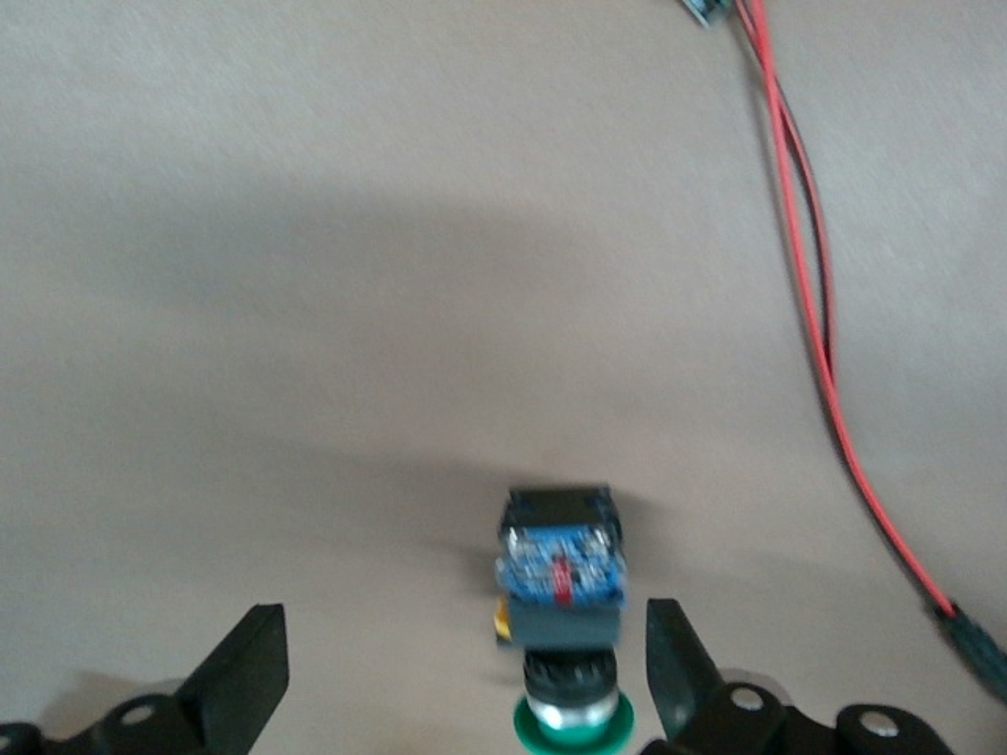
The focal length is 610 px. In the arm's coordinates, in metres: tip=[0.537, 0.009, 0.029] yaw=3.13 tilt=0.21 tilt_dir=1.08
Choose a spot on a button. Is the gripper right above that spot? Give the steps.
Button: pixel (564, 607)
Spot straight below the gripper: (488, 540)
Offset right in the image ≈ 0.025 m
Offset up in the image ≈ -0.006 m
Image right, in the arm's axes = (cos(yaw), sin(yaw)) = (cos(3.13), sin(3.13)) = (-1.000, 0.012)
Image up, in the arm's axes = (-sin(yaw), cos(yaw)) = (-0.012, -1.000)
Move = offset right * image right + offset up * image up = 0.025 * (-1.000, 0.012) + (-0.006) * (-0.012, -1.000) = (-0.025, 0.006) m
Goal = tip + move = (0.537, 0.009) + (-0.025, 0.006) = (0.512, 0.015) m
Distance to move = sqrt((-0.025)^2 + 0.006^2) = 0.026 m
Lined up (within 0.02 m)? 0.026 >= 0.02, so no
